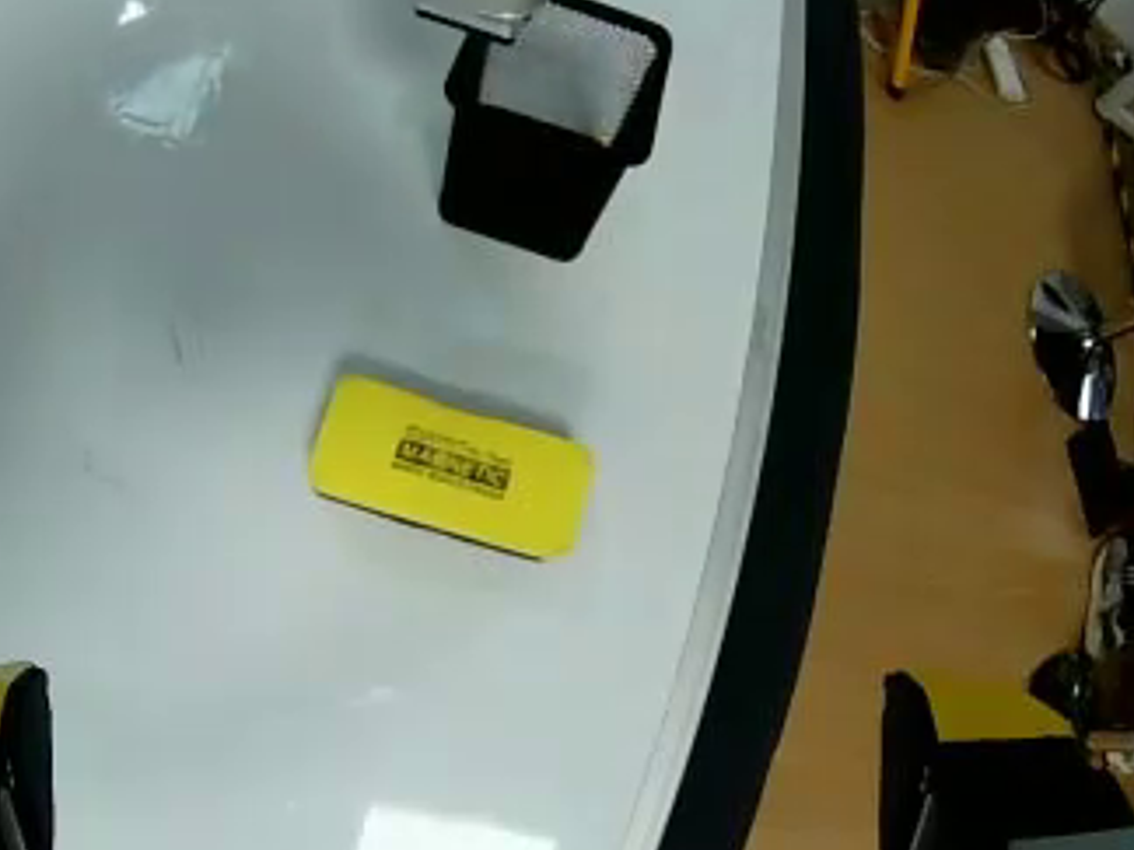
<question>Check whether the width of the yellow eraser @ 397,452 is under 7 cm.</question>
<answer>yes</answer>
